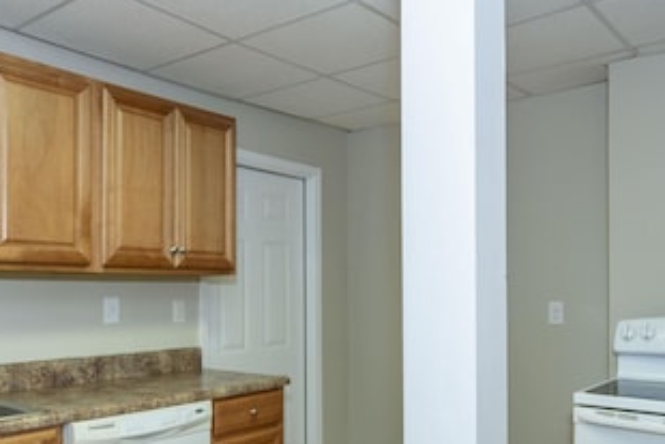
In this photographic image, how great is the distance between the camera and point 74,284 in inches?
110

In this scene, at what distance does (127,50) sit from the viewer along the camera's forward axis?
9.37ft

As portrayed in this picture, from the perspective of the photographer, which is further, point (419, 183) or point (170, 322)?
point (170, 322)

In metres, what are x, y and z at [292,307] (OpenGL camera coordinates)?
(-0.24, -0.54, -3.91)

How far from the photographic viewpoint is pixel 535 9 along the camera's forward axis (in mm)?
2526

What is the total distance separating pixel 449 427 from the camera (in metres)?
0.97

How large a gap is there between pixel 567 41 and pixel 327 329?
7.06 feet

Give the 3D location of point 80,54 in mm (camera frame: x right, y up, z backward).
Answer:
(-1092, 708, -2896)

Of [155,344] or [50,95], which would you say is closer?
[50,95]

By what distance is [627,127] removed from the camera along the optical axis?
10.1 ft

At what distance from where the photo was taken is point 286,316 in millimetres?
3861

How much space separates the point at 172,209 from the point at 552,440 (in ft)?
7.42

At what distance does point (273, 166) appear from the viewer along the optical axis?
3794mm

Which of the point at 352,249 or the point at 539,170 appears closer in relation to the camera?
the point at 539,170

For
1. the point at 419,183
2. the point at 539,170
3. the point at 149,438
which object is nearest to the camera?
the point at 419,183

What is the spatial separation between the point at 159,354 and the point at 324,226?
145 cm

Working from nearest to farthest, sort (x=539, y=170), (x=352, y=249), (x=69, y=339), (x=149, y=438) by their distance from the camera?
1. (x=149, y=438)
2. (x=69, y=339)
3. (x=539, y=170)
4. (x=352, y=249)

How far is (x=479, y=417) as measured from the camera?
0.95 metres

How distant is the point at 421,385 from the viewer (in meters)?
1.00

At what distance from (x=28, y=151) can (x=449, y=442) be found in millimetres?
1969

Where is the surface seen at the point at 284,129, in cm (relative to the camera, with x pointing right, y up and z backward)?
(-29, 52, -389)

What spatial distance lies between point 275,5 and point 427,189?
1.62 m

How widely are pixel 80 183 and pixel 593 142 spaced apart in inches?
97.6
